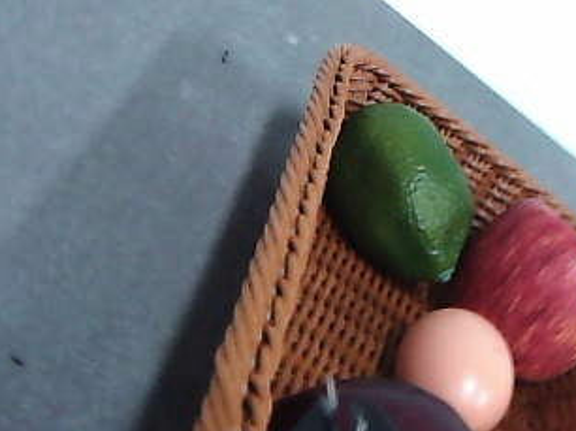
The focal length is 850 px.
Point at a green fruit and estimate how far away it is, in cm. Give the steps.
Location: (400, 200)
Edge pixels: (400, 104), (400, 277)
Size in pixels = 277 - 104 = 173 px
Actual size ~ 7.7 cm
Distance from the camera = focal length * actual size / size in pixels = 850 * 7.7 / 173 = 37.8 cm
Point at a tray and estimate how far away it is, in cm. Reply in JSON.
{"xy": [317, 313], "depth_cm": 32.9}
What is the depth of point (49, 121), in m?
0.322
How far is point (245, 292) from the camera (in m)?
0.228
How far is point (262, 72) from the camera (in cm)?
47.0
